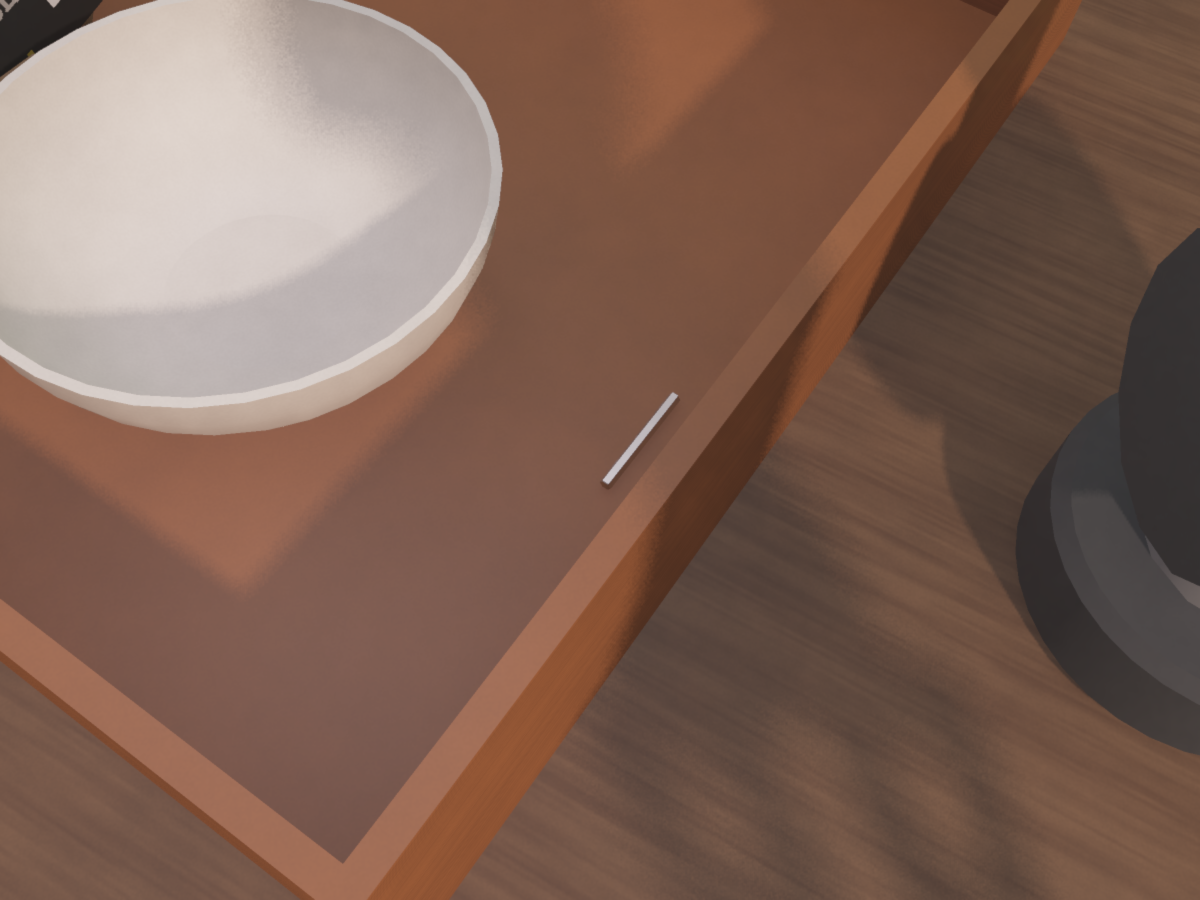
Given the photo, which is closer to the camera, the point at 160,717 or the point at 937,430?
the point at 160,717

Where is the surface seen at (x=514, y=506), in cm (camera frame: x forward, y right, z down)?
(33.6, -2.4, 1.6)

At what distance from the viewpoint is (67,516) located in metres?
0.329

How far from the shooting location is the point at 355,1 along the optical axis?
44.2 centimetres

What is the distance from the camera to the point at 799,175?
1.328ft

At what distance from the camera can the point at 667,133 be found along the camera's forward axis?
0.413 m

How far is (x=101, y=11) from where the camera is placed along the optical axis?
434 mm

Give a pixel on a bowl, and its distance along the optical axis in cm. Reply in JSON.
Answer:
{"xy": [237, 210], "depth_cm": 38.2}

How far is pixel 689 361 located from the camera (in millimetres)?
364

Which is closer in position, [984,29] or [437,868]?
[437,868]

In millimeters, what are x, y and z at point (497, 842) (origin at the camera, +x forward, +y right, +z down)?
(292, -25, 98)

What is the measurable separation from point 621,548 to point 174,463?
15.6cm

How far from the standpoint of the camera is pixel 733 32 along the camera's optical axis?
44.0 cm

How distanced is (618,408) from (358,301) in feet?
0.290

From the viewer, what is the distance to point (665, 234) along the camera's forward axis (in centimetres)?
38.9

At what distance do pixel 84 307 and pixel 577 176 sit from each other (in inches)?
6.42

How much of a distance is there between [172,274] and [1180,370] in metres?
0.287

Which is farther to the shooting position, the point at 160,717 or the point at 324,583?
the point at 324,583
